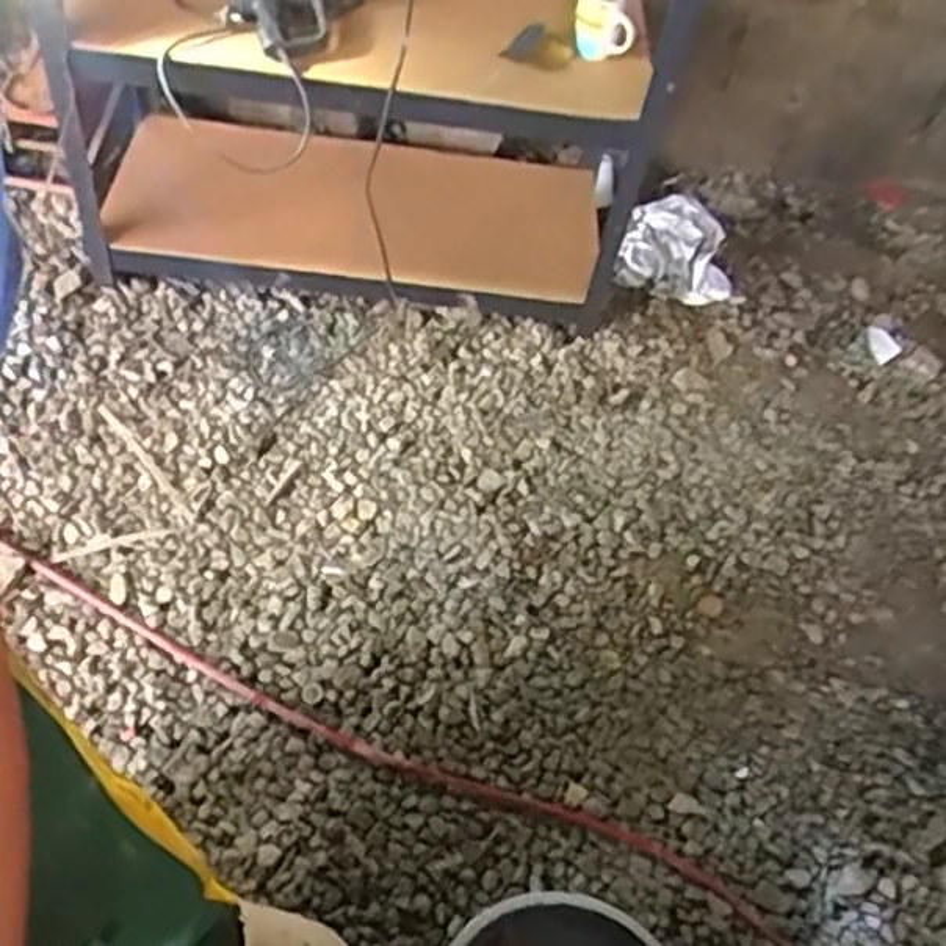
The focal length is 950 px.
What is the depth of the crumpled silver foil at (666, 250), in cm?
178.8
